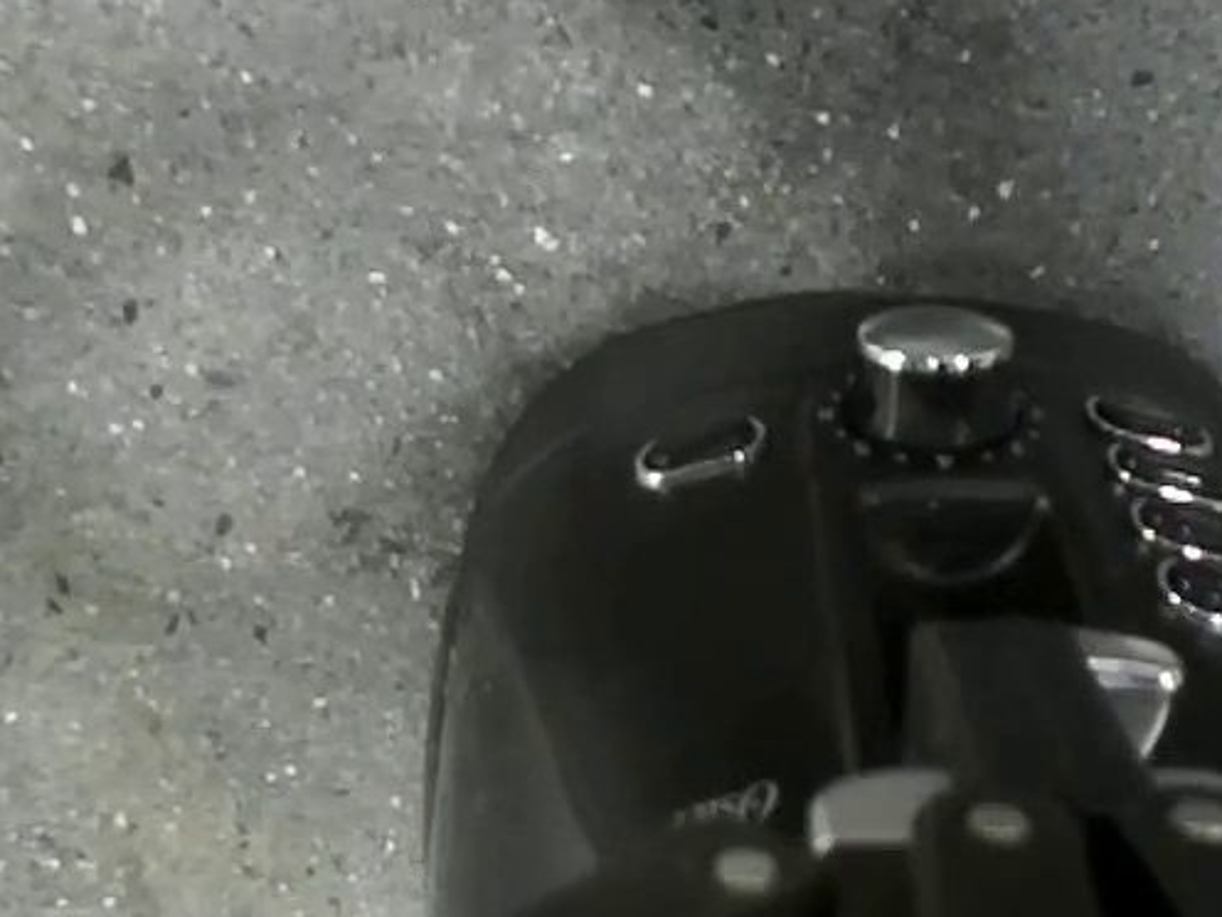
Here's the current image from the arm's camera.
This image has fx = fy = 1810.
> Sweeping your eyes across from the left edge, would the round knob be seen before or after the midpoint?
after
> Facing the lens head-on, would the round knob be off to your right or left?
left
